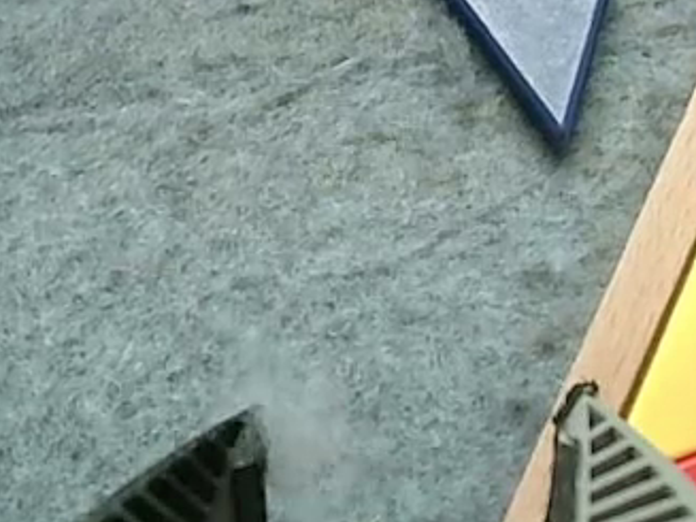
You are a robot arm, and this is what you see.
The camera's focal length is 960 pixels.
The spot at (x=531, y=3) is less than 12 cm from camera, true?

No.

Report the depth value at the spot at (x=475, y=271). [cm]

17.8

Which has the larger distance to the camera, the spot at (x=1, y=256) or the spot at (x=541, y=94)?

spot at (x=1, y=256)

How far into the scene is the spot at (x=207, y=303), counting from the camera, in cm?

19.0

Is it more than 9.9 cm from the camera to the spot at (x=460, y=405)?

Yes.

